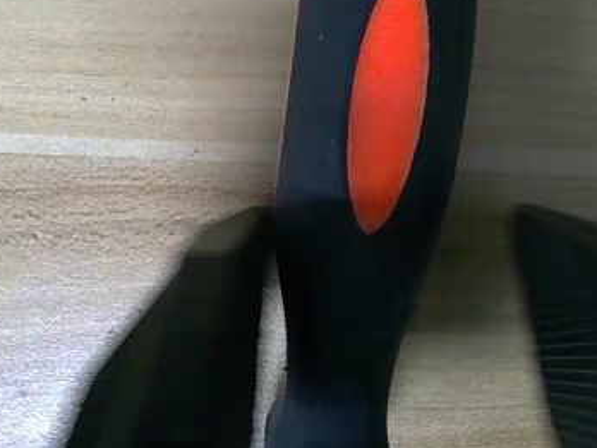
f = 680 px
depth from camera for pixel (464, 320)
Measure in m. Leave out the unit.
0.108

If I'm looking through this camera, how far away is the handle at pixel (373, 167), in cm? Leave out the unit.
9.2

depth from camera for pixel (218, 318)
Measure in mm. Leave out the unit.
79

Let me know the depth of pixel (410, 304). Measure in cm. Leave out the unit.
10.0

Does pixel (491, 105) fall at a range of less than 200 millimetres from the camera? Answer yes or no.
Yes.

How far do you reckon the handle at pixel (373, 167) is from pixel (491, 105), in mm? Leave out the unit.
26

